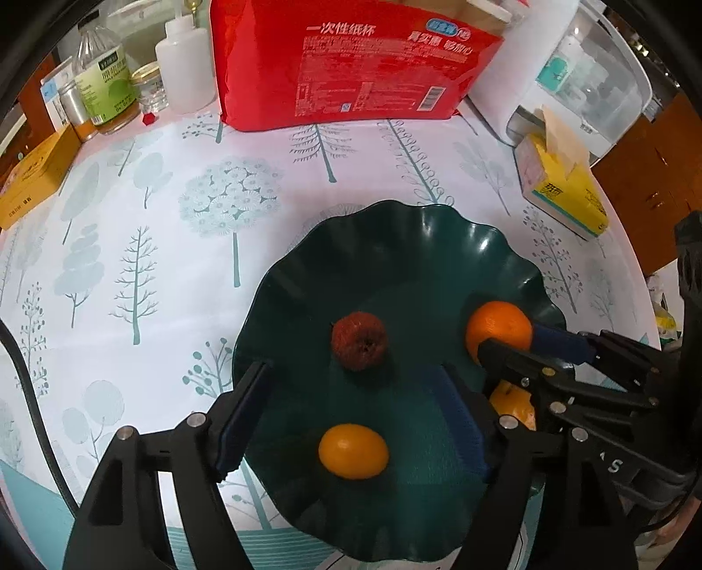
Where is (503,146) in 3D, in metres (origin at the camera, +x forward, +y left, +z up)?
(0.285, -0.212, 0.209)

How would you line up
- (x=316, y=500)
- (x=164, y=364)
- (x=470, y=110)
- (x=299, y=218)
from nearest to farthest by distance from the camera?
1. (x=316, y=500)
2. (x=164, y=364)
3. (x=299, y=218)
4. (x=470, y=110)

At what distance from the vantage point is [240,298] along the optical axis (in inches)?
6.35

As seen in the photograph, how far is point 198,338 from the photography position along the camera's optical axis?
148 millimetres

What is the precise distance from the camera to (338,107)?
21.3cm

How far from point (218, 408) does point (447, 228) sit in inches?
6.98

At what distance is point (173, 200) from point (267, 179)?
3.22 inches

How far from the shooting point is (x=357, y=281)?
169 mm

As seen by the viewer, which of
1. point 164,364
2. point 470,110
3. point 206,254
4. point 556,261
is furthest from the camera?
point 470,110

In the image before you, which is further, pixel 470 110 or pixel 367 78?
pixel 470 110

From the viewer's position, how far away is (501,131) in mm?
268

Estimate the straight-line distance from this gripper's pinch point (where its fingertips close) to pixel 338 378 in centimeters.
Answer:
2.5

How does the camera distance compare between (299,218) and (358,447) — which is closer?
(358,447)

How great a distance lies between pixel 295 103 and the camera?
192 millimetres

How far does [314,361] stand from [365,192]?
13.8 centimetres

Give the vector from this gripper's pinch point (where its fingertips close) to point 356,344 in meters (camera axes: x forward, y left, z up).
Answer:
(0.003, -0.004, 0.011)

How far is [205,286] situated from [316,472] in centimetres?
13.3

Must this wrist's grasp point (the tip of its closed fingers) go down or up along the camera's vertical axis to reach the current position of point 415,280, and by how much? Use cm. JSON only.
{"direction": "up", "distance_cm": 4.6}

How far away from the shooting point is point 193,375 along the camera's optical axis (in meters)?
0.140

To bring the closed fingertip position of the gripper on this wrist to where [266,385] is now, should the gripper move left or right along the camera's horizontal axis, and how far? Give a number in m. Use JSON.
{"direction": "left", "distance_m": 0.035}

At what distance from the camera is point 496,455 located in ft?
0.190

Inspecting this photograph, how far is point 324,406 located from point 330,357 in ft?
0.096

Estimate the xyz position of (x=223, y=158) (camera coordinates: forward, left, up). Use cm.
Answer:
(19.8, 11.1, 12.3)

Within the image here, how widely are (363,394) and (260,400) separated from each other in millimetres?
69

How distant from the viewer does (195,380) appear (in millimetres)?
139

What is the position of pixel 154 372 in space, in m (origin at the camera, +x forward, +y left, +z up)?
(0.134, 0.124, -0.048)

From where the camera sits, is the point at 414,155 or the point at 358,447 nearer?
the point at 358,447
